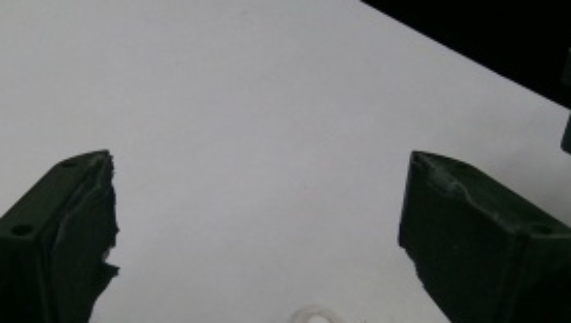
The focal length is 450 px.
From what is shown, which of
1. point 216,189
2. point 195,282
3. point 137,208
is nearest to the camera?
point 195,282

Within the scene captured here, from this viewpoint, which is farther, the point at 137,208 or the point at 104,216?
the point at 137,208

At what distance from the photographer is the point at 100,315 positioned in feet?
0.540

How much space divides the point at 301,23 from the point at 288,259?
0.247 metres

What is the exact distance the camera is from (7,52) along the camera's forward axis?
0.268 m

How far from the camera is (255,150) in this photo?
0.258 m

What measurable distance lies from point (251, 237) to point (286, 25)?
0.229m

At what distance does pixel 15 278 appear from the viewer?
67mm

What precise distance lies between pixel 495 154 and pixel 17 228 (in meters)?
0.307

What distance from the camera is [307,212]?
23.3cm

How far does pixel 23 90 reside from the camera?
24.7 cm

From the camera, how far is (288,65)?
33.7 cm

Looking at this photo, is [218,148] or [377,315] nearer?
[377,315]

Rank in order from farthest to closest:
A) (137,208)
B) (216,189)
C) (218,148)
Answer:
1. (218,148)
2. (216,189)
3. (137,208)

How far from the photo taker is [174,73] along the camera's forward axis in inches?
11.59

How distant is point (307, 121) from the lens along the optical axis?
11.47 inches

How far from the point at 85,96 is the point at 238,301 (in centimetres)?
15.6

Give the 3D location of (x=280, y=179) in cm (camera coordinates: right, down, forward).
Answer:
(-0.4, 1.0, 24.6)

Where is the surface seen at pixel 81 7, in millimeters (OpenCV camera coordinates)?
(-156, -118, 330)

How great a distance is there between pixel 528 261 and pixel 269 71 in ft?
0.871

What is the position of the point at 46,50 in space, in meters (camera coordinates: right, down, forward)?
(-0.157, -0.073, 0.279)

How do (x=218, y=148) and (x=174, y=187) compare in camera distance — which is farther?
(x=218, y=148)

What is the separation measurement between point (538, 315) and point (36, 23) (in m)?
0.332
